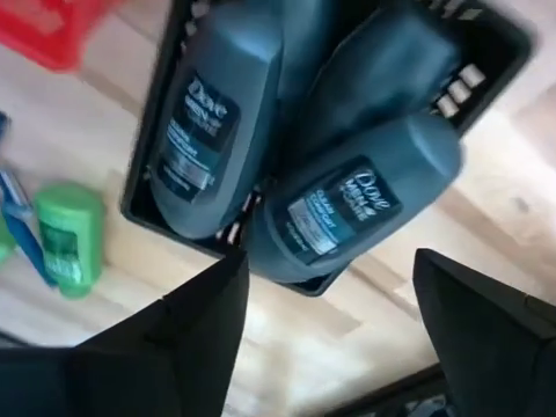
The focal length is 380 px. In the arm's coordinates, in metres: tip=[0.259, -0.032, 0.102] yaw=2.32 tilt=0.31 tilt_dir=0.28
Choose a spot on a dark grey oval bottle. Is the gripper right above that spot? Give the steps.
Dark grey oval bottle: at (221, 102)
Where the gripper would land: (347, 196)
Error right in the image: about -0.044 m
Error up in the image: about 0.034 m
Image right, in the arm's axes = (cos(yaw), sin(yaw)) = (cos(2.32), sin(2.32)) = (-0.681, 0.732)
Image up, in the arm's axes = (-sin(yaw), cos(yaw)) = (-0.732, -0.681)
Move = error right * image right + error up * image up = -0.044 * (-0.681, 0.732) + 0.034 * (-0.732, -0.681) = (0.005, -0.055) m
Goal = tip + move = (0.259, -0.032) + (0.005, -0.055) = (0.264, -0.087) m
Distance to move = sqrt(0.005^2 + (-0.055)^2) = 0.055 m
Lined up (within 0.02 m)? 0.055 >= 0.02, so no
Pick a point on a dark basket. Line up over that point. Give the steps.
Dark basket: at (495, 42)
Where the gripper would land: (347, 196)
Error right in the image: about 0.044 m
Error up in the image: about 0.050 m
Image right, in the arm's axes = (cos(yaw), sin(yaw)) = (cos(2.32), sin(2.32)) = (-0.681, 0.732)
Image up, in the arm's axes = (-sin(yaw), cos(yaw)) = (-0.732, -0.681)
Move = error right * image right + error up * image up = 0.044 * (-0.681, 0.732) + 0.050 * (-0.732, -0.681) = (-0.067, -0.002) m
Goal = tip + move = (0.259, -0.032) + (-0.067, -0.002) = (0.192, -0.034) m
Distance to move = sqrt((-0.067)^2 + (-0.002)^2) = 0.067 m
Lined up before the move (within 0.02 m)? 0.067 >= 0.02, so no
